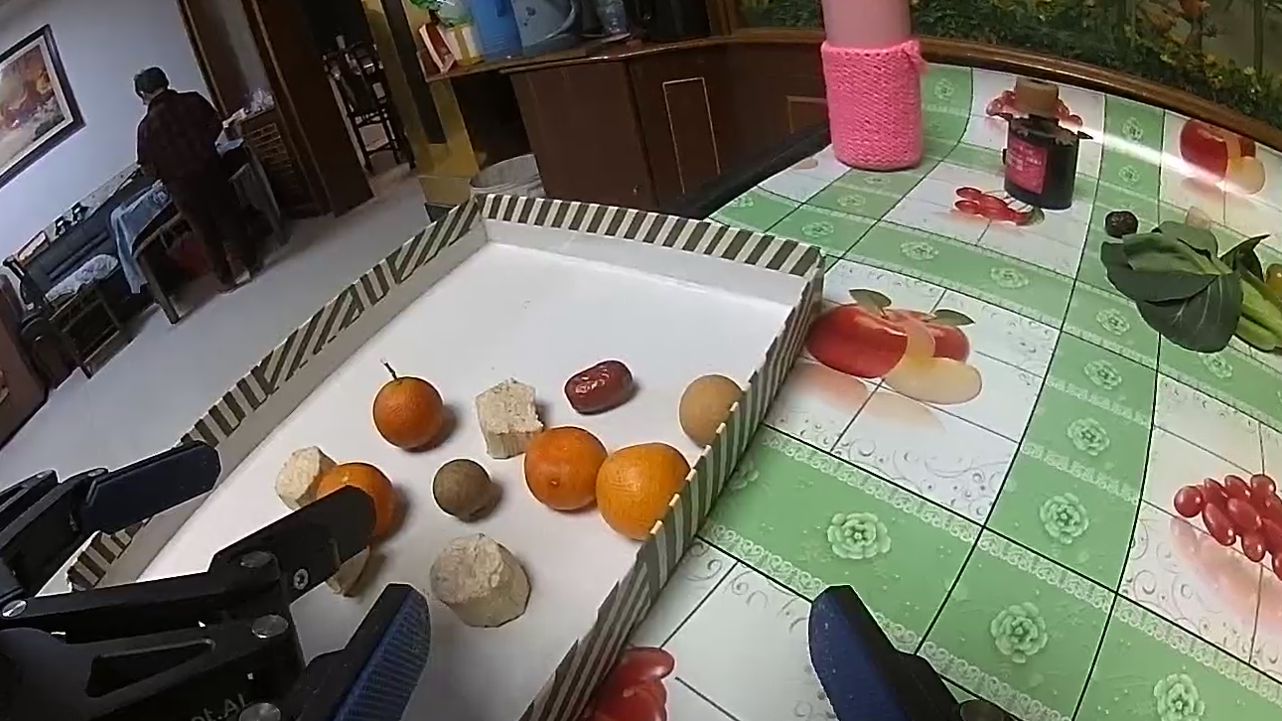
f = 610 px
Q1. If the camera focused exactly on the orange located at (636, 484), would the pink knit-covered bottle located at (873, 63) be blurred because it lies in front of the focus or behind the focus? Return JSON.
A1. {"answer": "behind the focus"}

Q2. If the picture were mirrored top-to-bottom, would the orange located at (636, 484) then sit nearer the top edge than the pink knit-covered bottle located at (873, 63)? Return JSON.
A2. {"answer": "yes"}

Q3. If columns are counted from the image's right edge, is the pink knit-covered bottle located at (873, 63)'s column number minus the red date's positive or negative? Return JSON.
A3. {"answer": "negative"}

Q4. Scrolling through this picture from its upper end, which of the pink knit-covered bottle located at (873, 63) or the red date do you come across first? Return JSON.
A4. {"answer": "the pink knit-covered bottle"}

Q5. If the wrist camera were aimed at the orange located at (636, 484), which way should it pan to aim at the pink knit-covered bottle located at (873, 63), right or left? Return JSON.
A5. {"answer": "right"}

